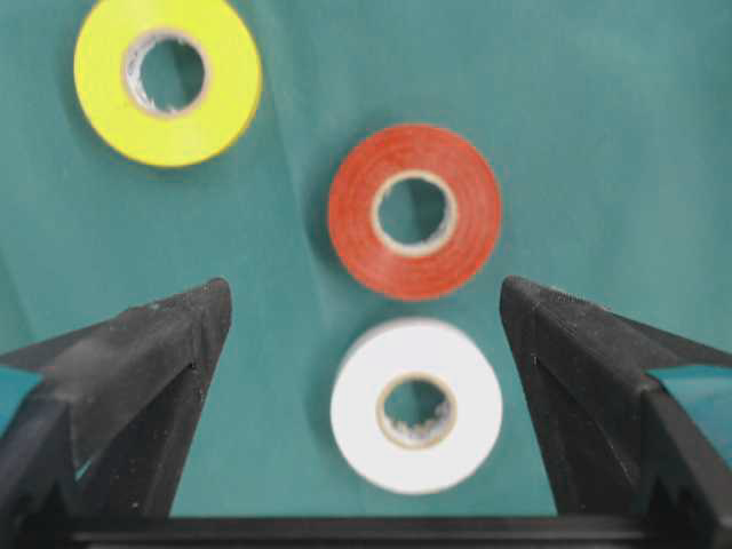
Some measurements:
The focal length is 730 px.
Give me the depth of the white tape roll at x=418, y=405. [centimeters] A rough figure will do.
34 cm
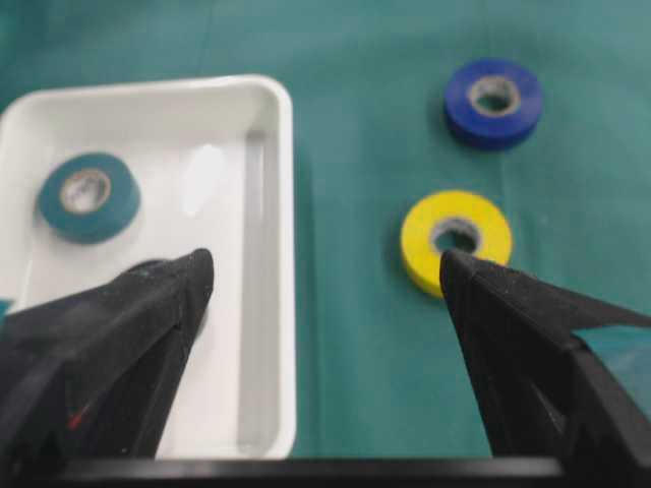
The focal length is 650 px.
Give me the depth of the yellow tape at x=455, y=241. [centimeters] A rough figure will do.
46 cm
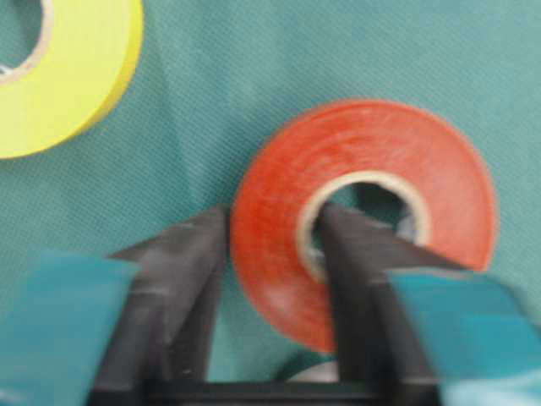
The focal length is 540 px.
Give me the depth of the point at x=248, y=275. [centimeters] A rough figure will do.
15 cm
